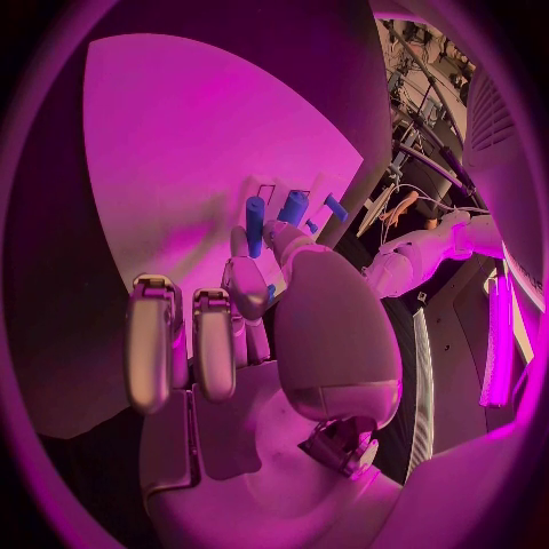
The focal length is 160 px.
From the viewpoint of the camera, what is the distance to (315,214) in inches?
9.81

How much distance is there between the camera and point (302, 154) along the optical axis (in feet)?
0.468

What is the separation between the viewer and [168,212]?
0.091 metres

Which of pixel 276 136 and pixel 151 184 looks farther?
pixel 276 136

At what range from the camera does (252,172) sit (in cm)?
11.9

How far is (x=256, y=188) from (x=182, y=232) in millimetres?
67

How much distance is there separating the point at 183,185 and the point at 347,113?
19.8cm

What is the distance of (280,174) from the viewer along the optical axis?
0.466ft

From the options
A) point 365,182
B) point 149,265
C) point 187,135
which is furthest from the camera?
point 365,182

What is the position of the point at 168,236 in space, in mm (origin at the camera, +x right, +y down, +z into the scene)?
(-77, -23, 102)

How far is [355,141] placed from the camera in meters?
0.195

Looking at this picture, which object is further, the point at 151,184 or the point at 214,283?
the point at 214,283

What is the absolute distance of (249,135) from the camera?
9.5 cm

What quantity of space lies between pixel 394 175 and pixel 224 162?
5.079 feet

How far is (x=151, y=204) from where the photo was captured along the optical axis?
0.078 metres

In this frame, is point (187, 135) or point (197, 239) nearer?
point (187, 135)

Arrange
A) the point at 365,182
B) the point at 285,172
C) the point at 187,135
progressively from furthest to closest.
the point at 365,182 → the point at 285,172 → the point at 187,135

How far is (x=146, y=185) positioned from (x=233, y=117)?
6.4cm

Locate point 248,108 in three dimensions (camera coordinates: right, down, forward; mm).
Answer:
(-14, -88, 80)

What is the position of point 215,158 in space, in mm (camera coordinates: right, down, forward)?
(-37, -63, 91)

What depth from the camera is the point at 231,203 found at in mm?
127

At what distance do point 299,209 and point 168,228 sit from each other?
0.117m
